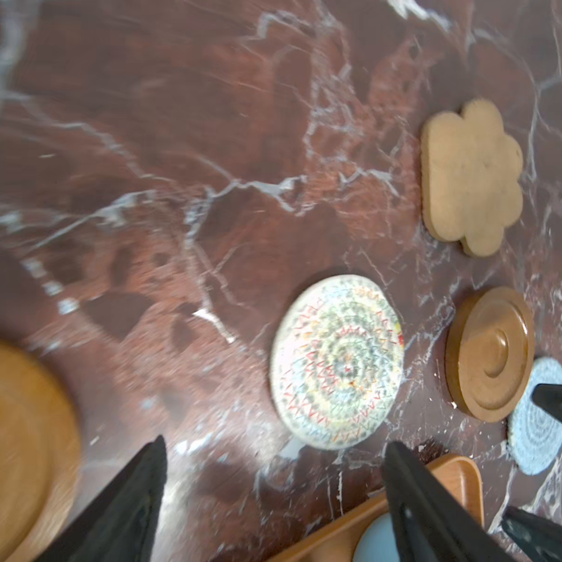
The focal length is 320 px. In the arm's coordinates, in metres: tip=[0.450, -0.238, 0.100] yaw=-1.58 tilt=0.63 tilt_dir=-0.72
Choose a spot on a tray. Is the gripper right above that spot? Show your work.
Tray: at (330, 545)
Going straight down, the gripper lands at: (203, 379)
Error right in the image ≈ 0.085 m
Error up in the image ≈ -0.116 m
Image right, in the arm's axes = (cos(yaw), sin(yaw)) = (cos(-1.58), sin(-1.58)) = (-0.009, -1.000)
Image up, in the arm's axes = (-sin(yaw), cos(yaw)) = (1.000, -0.009)
Move = error right * image right + error up * image up = 0.085 * (-0.009, -1.000) + (-0.116) * (1.000, -0.009) = (-0.117, -0.084) m
Target = tip + move = (0.450, -0.238) + (-0.117, -0.084) = (0.333, -0.322) m
Length of the move = sqrt((-0.117)^2 + (-0.084)^2) = 0.144 m
Lined up (within 0.02 m)? 0.144 >= 0.02, so no
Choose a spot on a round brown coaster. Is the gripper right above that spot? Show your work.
Round brown coaster: at (489, 352)
Going straight down, the gripper lands at: (203, 379)
Error right in the image ≈ 0.246 m
Error up in the image ≈ -0.009 m, ignoring height (the point only appears above the landing spot because of the viewpoint)
Image right, in the arm's axes = (cos(yaw), sin(yaw)) = (cos(-1.58), sin(-1.58)) = (-0.009, -1.000)
Image up, in the arm's axes = (-sin(yaw), cos(yaw)) = (1.000, -0.009)
Move = error right * image right + error up * image up = 0.246 * (-0.009, -1.000) + (-0.009) * (1.000, -0.009) = (-0.011, -0.246) m
Target = tip + move = (0.450, -0.238) + (-0.011, -0.246) = (0.439, -0.484) m
Length of the move = sqrt((-0.011)^2 + (-0.246)^2) = 0.246 m
Lined up (within 0.02 m)? 0.246 >= 0.02, so no
